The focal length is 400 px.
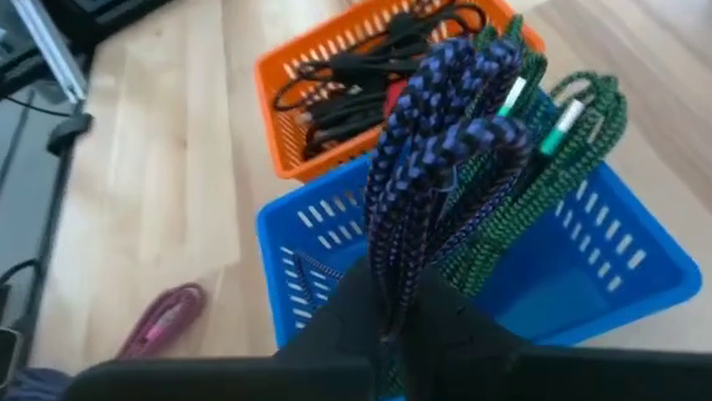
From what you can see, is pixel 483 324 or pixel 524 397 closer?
pixel 524 397

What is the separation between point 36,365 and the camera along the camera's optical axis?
11.56 inches

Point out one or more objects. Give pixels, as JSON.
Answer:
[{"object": "coiled dark blue braided cable", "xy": [439, 114]}]

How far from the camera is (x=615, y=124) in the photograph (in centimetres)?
15.0

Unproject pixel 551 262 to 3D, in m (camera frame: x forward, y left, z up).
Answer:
(0.202, -0.097, -0.031)

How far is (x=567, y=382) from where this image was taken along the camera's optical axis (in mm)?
36

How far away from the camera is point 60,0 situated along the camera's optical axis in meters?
0.48

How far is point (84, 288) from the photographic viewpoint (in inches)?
12.39

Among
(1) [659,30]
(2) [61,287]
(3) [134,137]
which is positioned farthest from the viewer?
(3) [134,137]

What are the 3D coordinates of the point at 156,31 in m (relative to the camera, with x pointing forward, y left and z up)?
(0.487, 0.246, 0.208)

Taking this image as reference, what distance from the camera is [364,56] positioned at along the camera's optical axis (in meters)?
0.25

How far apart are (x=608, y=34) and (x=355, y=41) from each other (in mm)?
163

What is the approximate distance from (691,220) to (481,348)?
0.19 m

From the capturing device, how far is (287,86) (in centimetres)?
25.2

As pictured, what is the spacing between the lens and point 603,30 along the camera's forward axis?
0.26 metres

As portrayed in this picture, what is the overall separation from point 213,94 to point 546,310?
0.33 metres

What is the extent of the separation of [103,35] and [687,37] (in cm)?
61.9

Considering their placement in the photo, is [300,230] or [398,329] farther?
[300,230]
